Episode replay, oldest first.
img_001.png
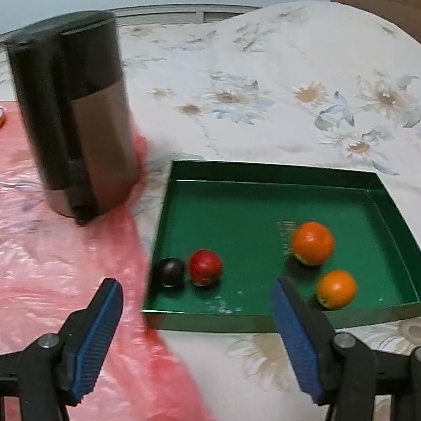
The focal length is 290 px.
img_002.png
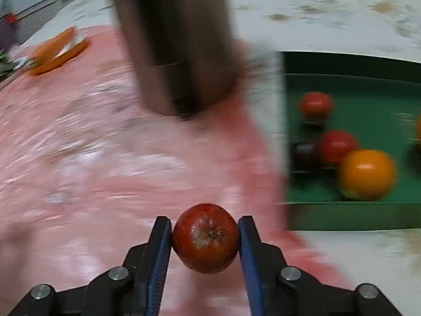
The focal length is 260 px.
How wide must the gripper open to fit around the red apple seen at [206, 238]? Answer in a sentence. The red apple seen at [206, 238] is approximately 2.7 centimetres in width.
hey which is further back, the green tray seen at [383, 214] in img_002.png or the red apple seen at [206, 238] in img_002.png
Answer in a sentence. Between the green tray seen at [383, 214] in img_002.png and the red apple seen at [206, 238] in img_002.png, the more distant from the lens is the green tray.
